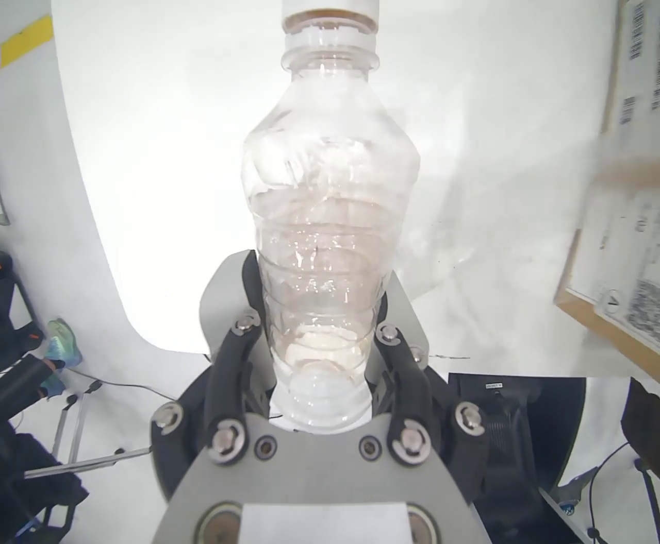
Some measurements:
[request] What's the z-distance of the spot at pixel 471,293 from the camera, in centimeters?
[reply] 20.4cm
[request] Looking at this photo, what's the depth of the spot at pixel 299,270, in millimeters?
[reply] 86mm
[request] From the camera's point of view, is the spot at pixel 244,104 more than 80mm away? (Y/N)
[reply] Y
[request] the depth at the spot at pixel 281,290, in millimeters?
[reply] 93mm
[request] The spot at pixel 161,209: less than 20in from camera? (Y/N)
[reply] Y
